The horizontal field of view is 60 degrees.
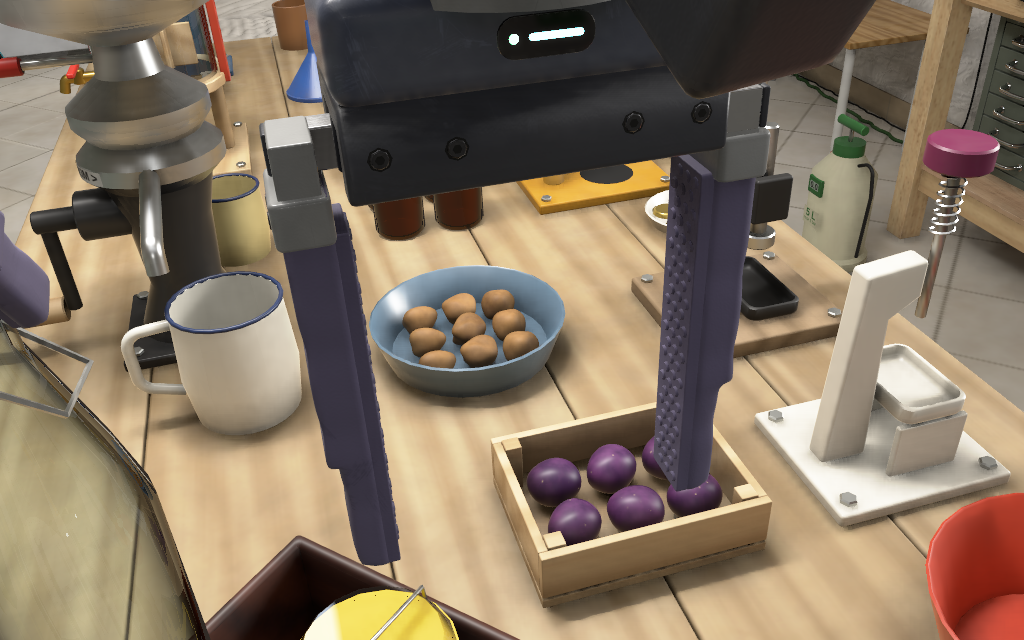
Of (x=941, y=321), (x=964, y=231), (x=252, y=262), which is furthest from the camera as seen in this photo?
(x=964, y=231)

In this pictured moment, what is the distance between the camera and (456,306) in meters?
0.89

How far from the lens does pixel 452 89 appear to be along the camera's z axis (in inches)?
6.50

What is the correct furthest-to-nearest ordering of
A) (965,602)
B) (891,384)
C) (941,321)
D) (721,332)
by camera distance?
(941,321) → (891,384) → (965,602) → (721,332)

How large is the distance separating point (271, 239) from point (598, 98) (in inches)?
38.30

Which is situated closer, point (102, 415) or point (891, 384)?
point (891, 384)

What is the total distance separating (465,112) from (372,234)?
0.94 meters

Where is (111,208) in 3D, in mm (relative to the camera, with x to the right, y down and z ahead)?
(-375, -104, 826)

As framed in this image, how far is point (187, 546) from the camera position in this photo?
2.191 feet

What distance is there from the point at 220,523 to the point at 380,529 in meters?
0.51

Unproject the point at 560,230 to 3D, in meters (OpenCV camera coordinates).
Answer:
(0.059, -0.110, 1.081)

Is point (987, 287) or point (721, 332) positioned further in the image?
point (987, 287)

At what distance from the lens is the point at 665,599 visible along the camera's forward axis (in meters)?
0.61

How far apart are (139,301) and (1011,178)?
90.56 inches

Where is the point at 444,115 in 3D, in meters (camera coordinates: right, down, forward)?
(-0.013, -0.039, 0.167)

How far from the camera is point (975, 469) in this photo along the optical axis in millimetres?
685

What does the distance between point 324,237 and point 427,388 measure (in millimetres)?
633

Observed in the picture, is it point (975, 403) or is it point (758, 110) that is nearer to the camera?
point (758, 110)

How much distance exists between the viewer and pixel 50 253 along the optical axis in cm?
84.6

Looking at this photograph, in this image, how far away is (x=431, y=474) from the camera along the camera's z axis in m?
0.72

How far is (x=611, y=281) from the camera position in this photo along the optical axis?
97.3 centimetres

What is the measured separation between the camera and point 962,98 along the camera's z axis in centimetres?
312.1

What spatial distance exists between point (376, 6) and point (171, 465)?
67.3 centimetres
